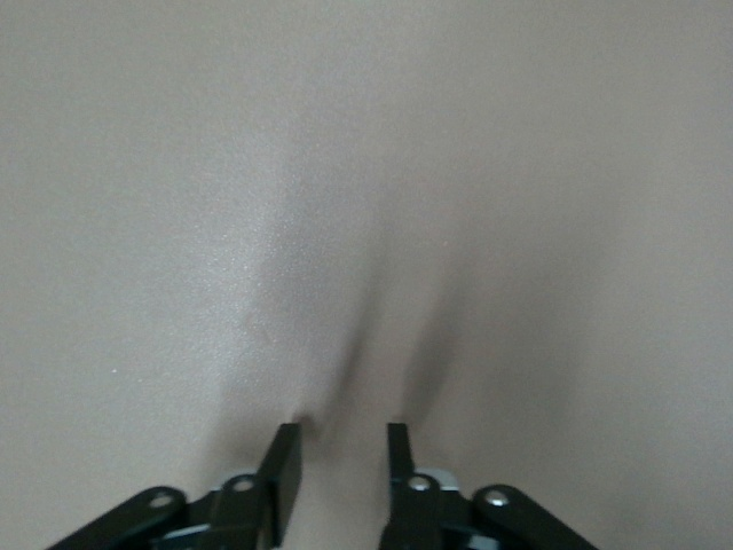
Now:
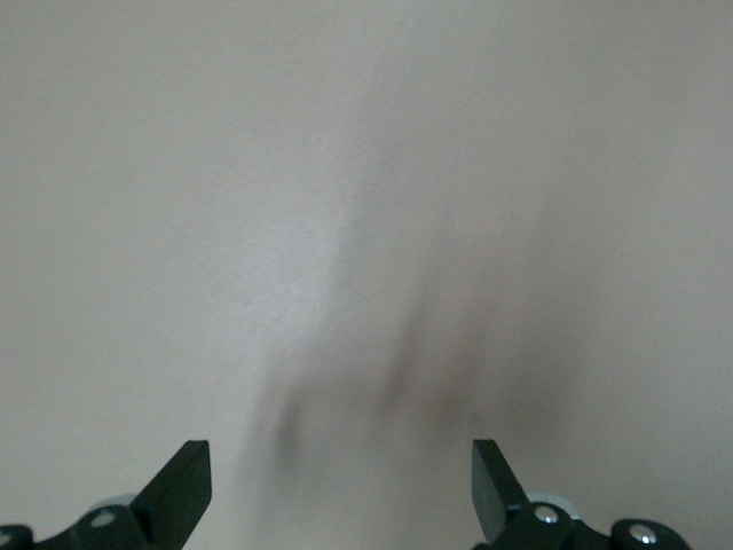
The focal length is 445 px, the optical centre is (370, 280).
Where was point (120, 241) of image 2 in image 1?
out of view
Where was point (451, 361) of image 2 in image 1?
[386, 422]
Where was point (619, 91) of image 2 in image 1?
[591, 61]
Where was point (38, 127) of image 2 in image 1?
out of view
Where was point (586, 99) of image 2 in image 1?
[552, 72]
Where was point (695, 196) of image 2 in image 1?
[689, 195]
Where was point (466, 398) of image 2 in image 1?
hidden
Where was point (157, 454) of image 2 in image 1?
out of view
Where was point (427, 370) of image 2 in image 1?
[354, 436]
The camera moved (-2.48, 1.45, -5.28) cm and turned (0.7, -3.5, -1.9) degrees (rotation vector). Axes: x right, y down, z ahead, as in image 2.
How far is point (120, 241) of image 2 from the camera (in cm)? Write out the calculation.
Match in image 1: out of view, so can't triangulate
Depth ≈ 21.3 cm
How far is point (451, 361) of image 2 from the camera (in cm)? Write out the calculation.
Match in image 1: (386, 422)
Lens distortion: small
Corrected for the turn = (386, 422) rotated by (-0.7, 3.5, 1.9) degrees = (409, 429)
Shift in y = 429 - 361 = 68 px
Pixels from centre = 429 - 280 = 149 px
Depth = (focal length × move down - pixels from centre × move ahead) / shift = (445 × 1.45 - 149 × (-5.28)) / 68 = (645.25 - (-786.72)) / 68 = 1431.97 / 68 = 21.1 cm
